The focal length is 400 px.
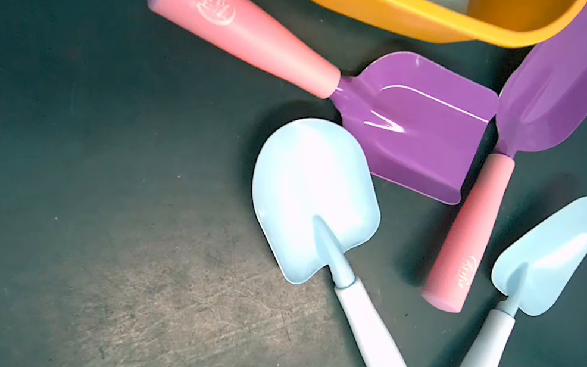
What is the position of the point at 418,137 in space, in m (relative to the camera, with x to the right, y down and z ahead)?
(0.075, -0.025, 0.251)

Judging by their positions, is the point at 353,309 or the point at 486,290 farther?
the point at 486,290

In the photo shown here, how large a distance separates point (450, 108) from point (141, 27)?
0.179m

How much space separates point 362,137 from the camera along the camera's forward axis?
0.790 feet

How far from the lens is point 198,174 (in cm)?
21.6

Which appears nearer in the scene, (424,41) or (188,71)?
(188,71)

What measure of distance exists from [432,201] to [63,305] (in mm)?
235

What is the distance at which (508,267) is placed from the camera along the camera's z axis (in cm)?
30.8

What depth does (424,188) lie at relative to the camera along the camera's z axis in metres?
0.251

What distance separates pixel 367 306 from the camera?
10.05 inches

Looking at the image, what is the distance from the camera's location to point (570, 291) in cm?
34.8

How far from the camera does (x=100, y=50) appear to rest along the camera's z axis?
0.619ft

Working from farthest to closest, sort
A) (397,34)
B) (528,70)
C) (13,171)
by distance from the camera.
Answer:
(528,70) → (397,34) → (13,171)

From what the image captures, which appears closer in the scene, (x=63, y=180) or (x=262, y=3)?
(x=63, y=180)

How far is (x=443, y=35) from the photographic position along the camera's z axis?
0.211 metres

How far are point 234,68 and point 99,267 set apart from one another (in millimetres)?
123

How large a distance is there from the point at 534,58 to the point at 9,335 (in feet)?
1.125

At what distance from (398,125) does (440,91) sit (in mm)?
30

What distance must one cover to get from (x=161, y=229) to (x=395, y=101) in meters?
0.151

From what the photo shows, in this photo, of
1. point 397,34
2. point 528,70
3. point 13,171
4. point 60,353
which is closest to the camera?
point 13,171

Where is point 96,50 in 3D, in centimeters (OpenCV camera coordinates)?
(-9.5, -5.9, 18.8)

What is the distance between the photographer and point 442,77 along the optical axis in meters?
0.243

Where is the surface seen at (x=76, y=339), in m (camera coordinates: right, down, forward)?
(-0.120, 0.080, 0.207)
